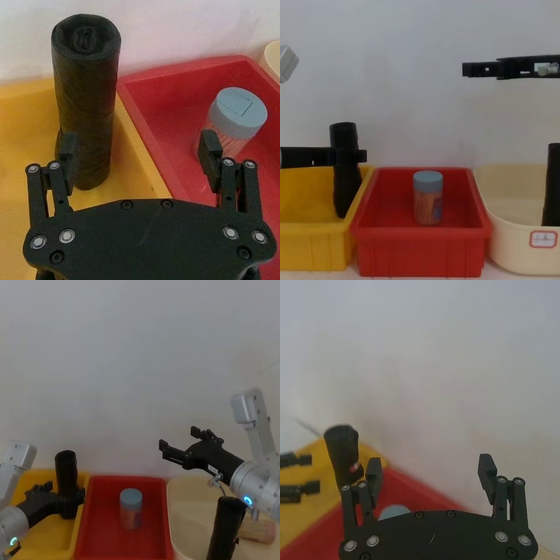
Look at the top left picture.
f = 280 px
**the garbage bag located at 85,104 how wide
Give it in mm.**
41mm.

